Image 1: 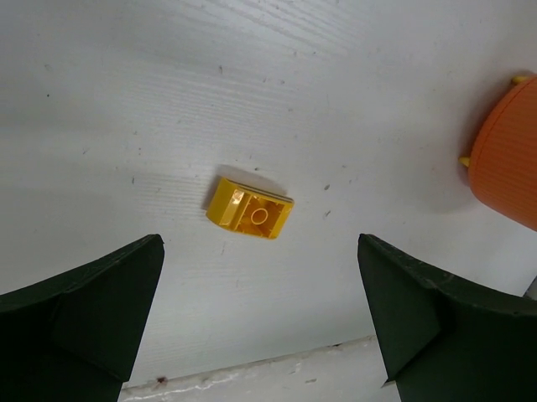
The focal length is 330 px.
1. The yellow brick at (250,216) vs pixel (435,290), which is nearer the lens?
pixel (435,290)
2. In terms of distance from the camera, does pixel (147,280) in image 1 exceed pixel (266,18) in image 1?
no
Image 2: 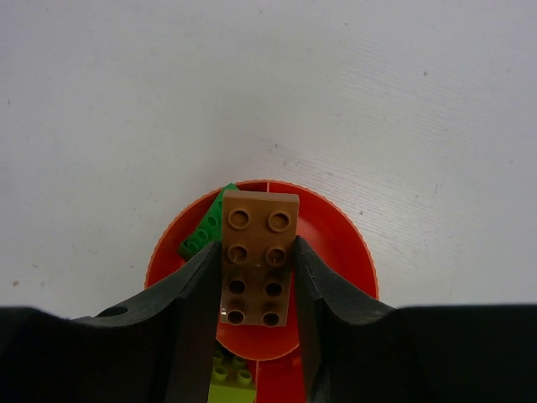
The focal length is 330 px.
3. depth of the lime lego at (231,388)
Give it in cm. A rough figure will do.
19
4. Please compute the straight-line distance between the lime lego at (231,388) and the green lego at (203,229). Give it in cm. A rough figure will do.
10
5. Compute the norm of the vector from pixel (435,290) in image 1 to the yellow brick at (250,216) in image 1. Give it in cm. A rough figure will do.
16
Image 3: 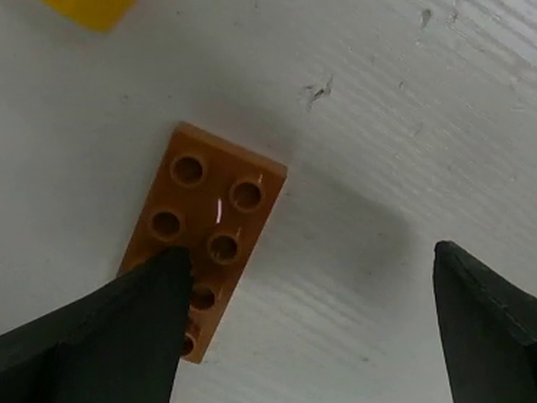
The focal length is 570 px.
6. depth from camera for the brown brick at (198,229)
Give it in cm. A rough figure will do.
15
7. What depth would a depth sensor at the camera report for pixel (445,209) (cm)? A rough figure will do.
16
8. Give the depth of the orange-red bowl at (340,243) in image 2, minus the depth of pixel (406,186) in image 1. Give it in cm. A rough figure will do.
-9
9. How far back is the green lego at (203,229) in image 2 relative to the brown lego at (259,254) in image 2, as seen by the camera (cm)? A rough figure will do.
8
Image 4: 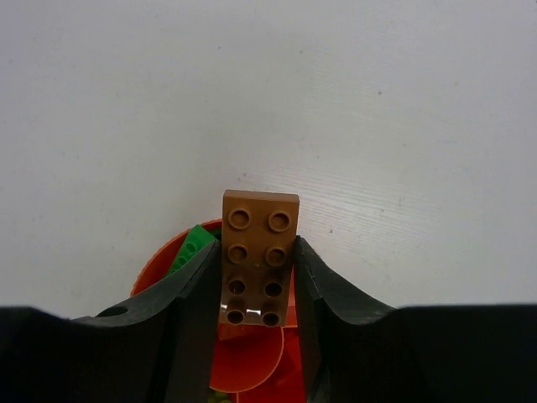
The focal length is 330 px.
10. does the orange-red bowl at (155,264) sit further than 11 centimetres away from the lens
yes
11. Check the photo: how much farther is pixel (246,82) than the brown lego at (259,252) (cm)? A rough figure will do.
20
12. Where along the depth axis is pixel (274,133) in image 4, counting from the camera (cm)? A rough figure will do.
34
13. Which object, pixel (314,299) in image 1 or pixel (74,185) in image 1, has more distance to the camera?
pixel (314,299) in image 1
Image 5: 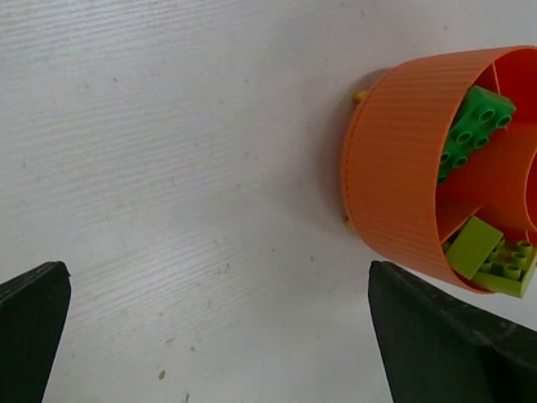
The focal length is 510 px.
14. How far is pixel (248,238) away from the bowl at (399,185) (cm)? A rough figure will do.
10
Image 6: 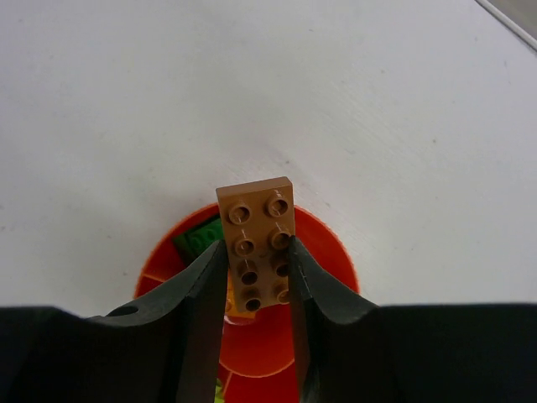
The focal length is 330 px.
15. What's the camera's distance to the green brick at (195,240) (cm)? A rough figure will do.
23
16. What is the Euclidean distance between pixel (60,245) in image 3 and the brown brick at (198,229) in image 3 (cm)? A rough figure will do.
4
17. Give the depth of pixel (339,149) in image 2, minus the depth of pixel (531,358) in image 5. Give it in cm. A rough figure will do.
24
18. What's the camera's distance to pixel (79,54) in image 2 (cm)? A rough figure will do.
33
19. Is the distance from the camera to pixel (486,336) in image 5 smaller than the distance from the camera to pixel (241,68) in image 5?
yes
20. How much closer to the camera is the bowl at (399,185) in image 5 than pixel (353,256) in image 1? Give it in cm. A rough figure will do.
5
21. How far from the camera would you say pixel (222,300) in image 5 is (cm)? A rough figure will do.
32
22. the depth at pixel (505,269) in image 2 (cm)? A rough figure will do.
30
